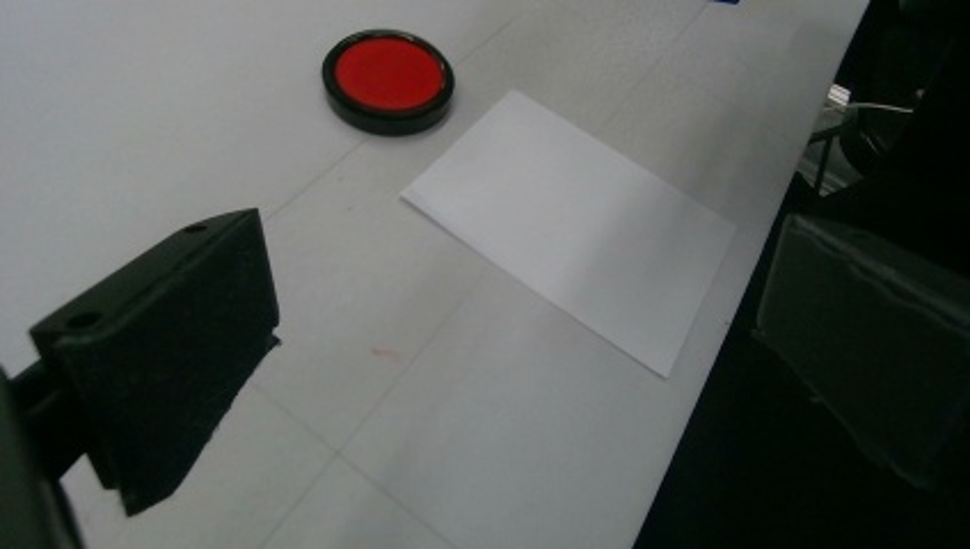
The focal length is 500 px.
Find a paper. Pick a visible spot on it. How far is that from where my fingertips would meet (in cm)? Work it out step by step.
Where the fingertips would meet: pixel (506, 253), depth ≈ 10.8 cm
Paper: pixel (573, 225), depth ≈ 25.0 cm
Forward = object depth - fingertip depth = 25.0 - 10.8 = 14.2 cm
Right of the fingertips ≈ 3.9 cm
Down from the fingertips ≈ -2.0 cm
Straight-line distance = sqrt(forward^2 + right^2 + down^2) = sqrt(14.2^2 + 3.9^2 + (-2.0)^2) = 14.9 cm
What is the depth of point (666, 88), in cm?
31.4
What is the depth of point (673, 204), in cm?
26.8
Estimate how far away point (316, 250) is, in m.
0.220
